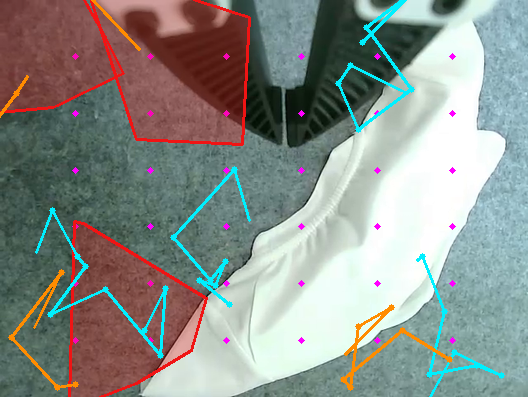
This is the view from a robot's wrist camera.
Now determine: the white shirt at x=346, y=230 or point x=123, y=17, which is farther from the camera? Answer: the white shirt at x=346, y=230
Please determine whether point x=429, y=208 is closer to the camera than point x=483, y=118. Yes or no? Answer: yes
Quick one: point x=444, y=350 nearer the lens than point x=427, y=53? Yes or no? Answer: no
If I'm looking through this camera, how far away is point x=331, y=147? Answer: ~31.4 cm
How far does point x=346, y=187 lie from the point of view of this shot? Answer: ~30.1 cm
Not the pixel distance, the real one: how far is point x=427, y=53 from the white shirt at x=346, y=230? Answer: ~15.4 cm
